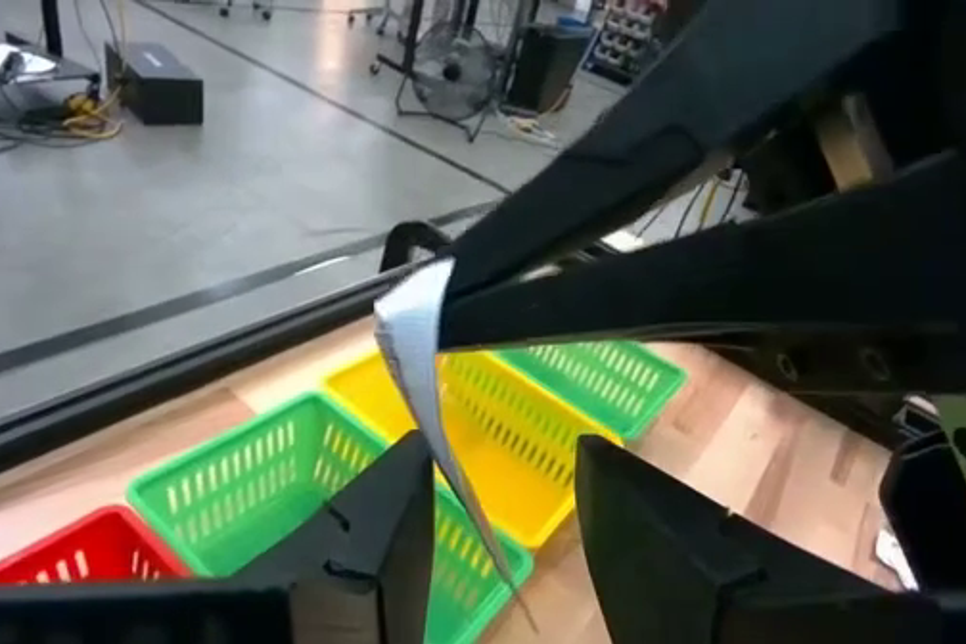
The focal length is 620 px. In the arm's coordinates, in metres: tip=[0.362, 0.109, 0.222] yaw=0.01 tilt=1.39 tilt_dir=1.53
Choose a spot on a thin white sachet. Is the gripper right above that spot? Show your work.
Thin white sachet: at (405, 309)
Going straight down, the gripper lands at: (513, 459)
Offset right in the image ≈ -0.026 m
Offset up in the image ≈ -0.008 m, after correcting for the viewing angle (in raw pixels, the point is above the landing spot)
Image right, in the arm's axes = (cos(yaw), sin(yaw)) = (cos(0.01), sin(0.01)) = (1.000, 0.010)
Image up, in the arm's axes = (-sin(yaw), cos(yaw)) = (-0.010, 1.000)
Move = offset right × image right + offset up × image up = -0.026 × (1.000, 0.010) + (-0.008) × (-0.010, 1.000) = (-0.026, -0.008) m
New position = tip + move = (0.362, 0.109) + (-0.026, -0.008) = (0.336, 0.101) m
Distance to move = √((-0.026)² + (-0.008)²) = 0.027 m
Lined up (within 0.02 m)? 0.027 ≥ 0.02, so no
